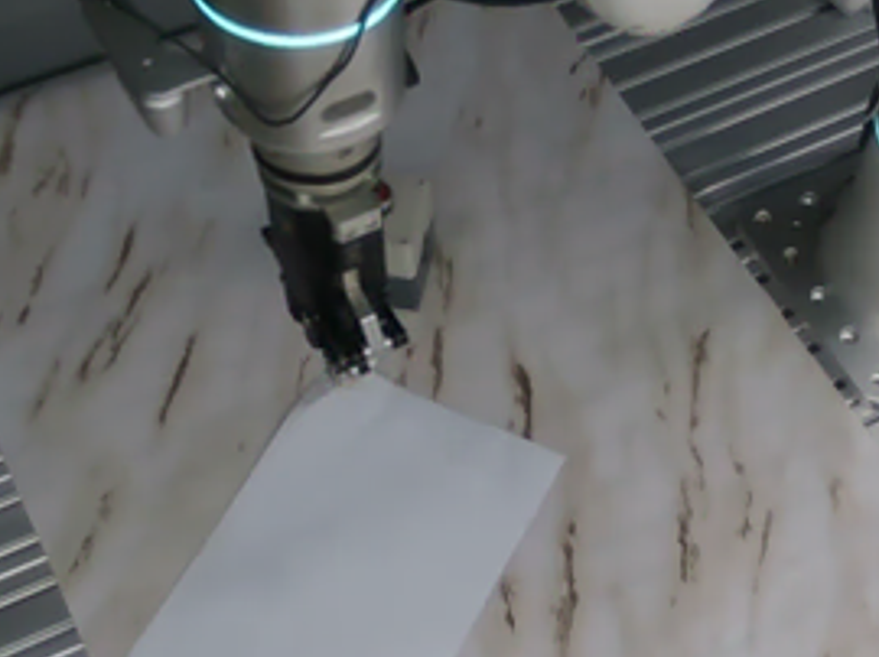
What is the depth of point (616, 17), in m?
0.658
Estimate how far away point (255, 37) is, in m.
0.695
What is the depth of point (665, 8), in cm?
65.7
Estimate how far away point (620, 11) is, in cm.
65.1
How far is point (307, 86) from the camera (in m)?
0.708
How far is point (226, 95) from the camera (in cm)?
73.3
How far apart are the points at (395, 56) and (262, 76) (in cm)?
6.8
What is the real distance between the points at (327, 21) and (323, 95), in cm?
4.5
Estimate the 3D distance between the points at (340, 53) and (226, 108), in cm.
7.7
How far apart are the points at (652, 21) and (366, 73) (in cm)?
14.5
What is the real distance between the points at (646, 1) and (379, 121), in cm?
16.7
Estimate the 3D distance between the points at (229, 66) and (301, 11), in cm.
6.0
